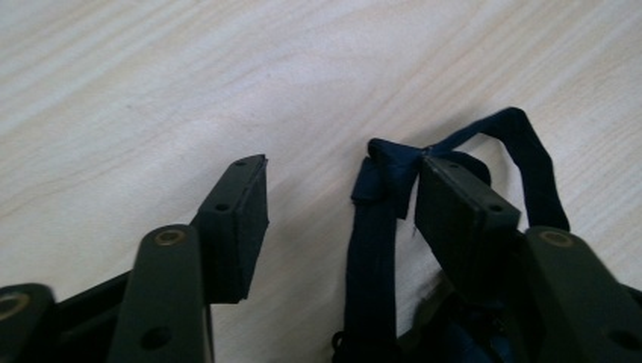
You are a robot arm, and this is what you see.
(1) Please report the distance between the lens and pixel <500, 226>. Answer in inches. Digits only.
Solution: 2.8
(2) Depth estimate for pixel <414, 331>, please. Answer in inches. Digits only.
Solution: 4.6
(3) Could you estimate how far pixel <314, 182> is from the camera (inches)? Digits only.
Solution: 4.7
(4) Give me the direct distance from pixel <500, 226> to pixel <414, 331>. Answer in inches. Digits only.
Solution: 2.5
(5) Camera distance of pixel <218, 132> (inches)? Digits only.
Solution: 4.8
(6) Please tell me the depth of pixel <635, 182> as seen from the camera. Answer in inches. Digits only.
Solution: 4.9
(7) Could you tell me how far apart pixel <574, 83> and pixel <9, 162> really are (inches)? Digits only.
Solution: 8.4
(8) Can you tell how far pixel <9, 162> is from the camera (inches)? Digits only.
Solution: 4.6
